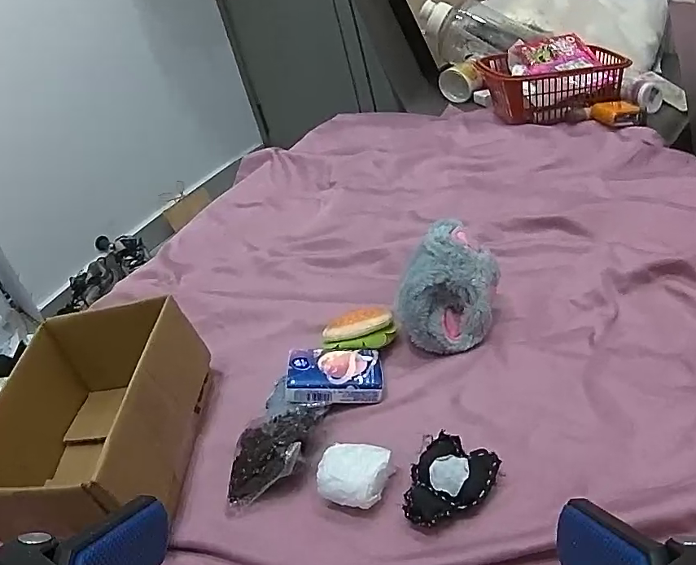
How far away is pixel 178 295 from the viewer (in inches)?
25.31

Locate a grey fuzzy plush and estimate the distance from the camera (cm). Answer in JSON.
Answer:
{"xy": [446, 300], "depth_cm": 46.1}

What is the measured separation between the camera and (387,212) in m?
0.67

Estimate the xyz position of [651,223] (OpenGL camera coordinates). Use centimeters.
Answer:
(28.7, 6.3, -52.7)

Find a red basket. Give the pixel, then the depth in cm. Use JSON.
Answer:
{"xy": [556, 80], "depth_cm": 75.4}

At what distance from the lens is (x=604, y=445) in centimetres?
36.2

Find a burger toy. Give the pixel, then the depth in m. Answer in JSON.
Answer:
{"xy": [361, 328], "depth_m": 0.484}

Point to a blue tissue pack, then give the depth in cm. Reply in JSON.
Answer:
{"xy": [336, 377], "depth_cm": 44.3}

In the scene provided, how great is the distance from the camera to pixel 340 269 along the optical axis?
0.61 m

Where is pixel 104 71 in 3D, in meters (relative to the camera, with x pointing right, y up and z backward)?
(-0.656, 0.588, -1.496)

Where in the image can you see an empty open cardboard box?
(100, 422)

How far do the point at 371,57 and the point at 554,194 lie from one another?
3.342 ft

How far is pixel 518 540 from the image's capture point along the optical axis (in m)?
0.32

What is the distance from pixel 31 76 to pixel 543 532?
5.042 feet

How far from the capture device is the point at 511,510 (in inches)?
13.56

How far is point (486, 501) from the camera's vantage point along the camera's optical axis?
35.6 cm

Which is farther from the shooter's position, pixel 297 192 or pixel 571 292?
pixel 297 192

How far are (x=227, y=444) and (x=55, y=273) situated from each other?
1.29 meters

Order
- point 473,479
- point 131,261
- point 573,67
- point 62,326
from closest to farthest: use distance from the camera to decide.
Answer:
point 473,479
point 62,326
point 573,67
point 131,261

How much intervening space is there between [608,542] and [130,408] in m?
0.36

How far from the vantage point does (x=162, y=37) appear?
160.1cm
